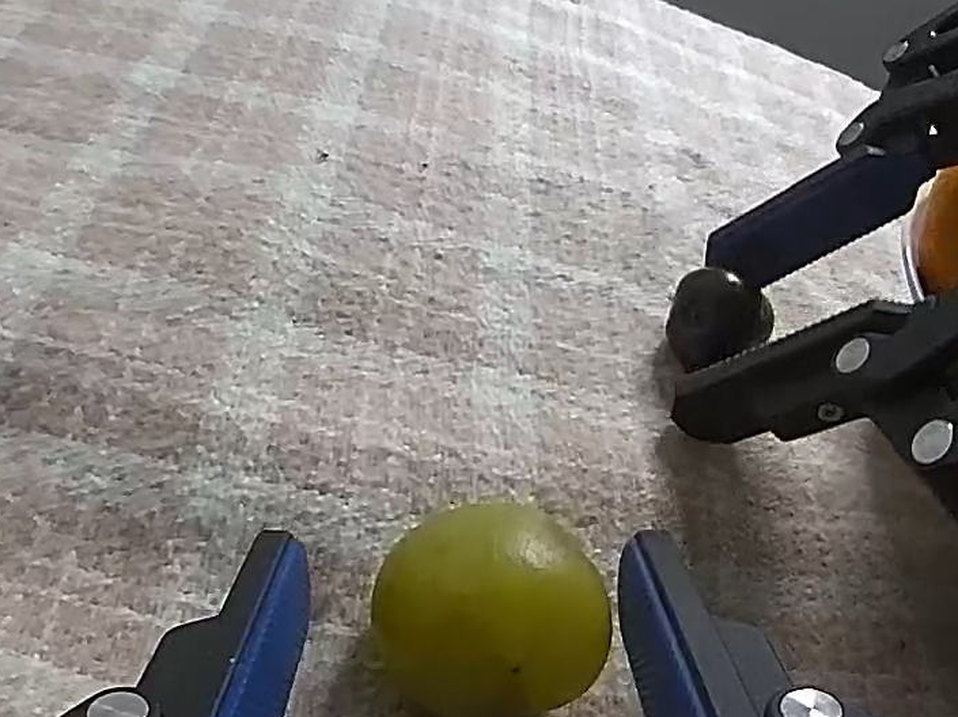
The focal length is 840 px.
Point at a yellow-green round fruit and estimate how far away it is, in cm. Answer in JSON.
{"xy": [488, 609], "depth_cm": 10.3}
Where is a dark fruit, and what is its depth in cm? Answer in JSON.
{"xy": [716, 303], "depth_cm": 18.0}
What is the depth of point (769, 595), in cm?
14.8
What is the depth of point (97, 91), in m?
0.188
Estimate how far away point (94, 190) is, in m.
0.165
